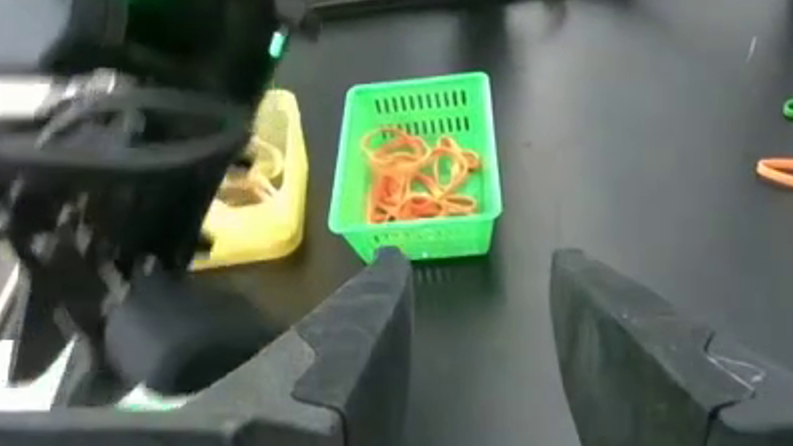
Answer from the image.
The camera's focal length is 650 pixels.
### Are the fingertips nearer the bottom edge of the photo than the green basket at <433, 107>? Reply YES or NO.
YES.

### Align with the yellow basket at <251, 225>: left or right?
That's left.

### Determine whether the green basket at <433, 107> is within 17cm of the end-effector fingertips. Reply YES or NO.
NO

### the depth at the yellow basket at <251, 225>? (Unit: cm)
Around 45.5cm.

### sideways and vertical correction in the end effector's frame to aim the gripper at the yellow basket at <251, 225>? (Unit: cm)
The gripper should go 13.3cm to the left and 14.1cm down.

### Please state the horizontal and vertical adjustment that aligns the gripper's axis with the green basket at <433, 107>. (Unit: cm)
The in-plane displacement from the gripper axis to the green basket at <433, 107> amounts to 0.4cm to the left and 8.4cm down.

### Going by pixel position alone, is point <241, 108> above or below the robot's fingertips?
In the picture, point <241, 108> is above the robot's fingertips.

